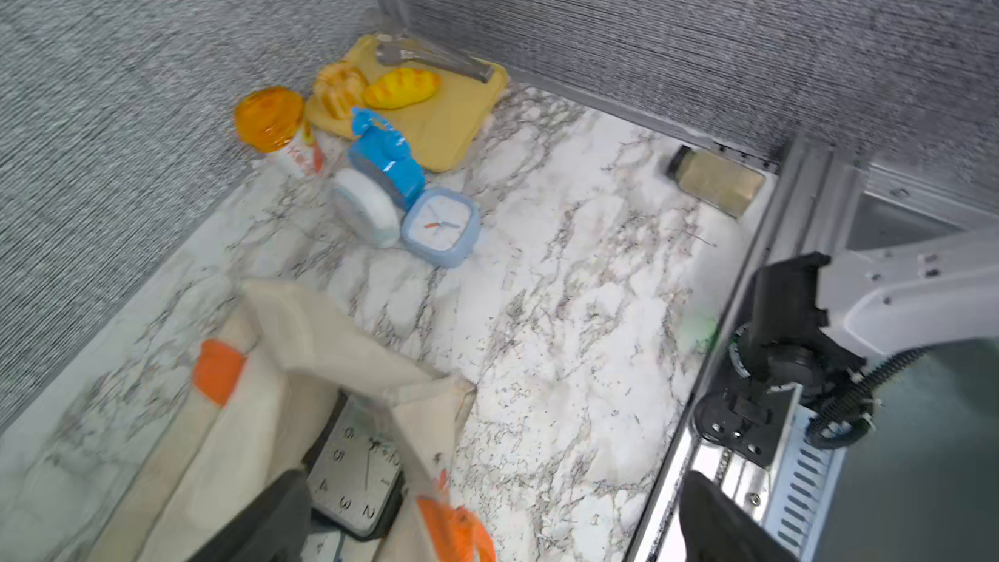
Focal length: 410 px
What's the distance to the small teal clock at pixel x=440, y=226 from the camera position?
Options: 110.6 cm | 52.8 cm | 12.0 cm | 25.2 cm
52.8 cm
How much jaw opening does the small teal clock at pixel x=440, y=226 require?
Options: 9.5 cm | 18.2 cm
9.5 cm
